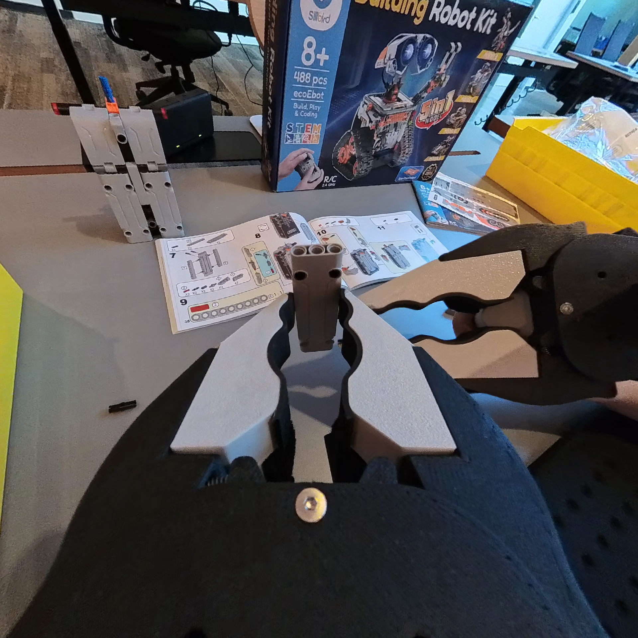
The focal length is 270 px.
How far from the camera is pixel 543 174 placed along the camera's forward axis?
491 mm

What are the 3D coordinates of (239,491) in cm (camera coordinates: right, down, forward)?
(-1.5, 3.4, 5.2)

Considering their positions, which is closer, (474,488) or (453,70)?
(474,488)

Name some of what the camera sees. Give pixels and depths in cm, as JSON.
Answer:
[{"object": "blue kit box", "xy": [379, 93], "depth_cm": 33.6}, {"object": "yellow plastic bin", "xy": [552, 172], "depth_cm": 47.9}, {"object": "grey table", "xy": [86, 310], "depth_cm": 23.3}, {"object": "small black connector pin", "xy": [122, 406], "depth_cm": 19.2}, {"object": "open white instruction booklet", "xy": [221, 276], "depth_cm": 27.9}]

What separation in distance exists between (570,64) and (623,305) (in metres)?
3.504

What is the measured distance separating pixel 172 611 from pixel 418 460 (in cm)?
5.0

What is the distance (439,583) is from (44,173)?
0.496 metres

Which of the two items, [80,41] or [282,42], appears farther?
[80,41]

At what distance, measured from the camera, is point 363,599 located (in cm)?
4.0

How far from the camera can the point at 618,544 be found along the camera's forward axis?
186 millimetres

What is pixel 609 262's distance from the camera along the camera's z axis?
131mm

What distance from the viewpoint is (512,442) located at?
0.238 metres

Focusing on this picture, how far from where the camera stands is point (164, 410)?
7.3cm

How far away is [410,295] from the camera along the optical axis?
5.76 inches

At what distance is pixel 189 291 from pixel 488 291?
0.818 ft

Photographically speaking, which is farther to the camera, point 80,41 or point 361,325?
point 80,41

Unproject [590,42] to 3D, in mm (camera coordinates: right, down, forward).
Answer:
(3179, -3241, 3133)

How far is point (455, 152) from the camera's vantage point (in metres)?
0.623
